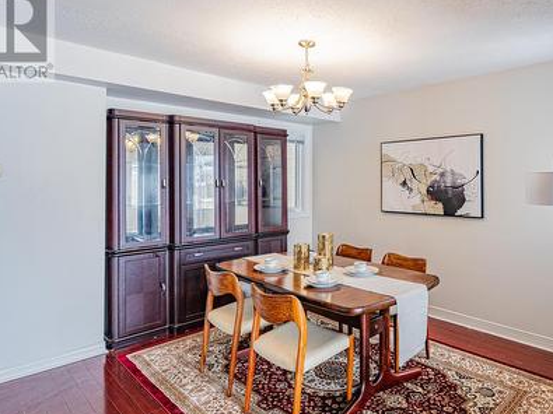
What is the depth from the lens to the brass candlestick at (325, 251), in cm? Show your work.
Edges: (325, 232), (325, 269)
Physical span across the line of sight ≈ 29.1 cm
Apparent span = 269 - 232 = 37 px
Focal length ≈ 390 px
Distance = focal length × physical span / apparent span = 390 × 29.1 / 37 = 306.7 cm
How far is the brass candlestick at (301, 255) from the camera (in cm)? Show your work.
Edges: (301, 242), (301, 271)
Physical span across the line of sight ≈ 22.4 cm
Apparent span = 271 - 242 = 29 px
Distance = focal length × physical span / apparent span = 390 × 22.4 / 29 = 301.2 cm
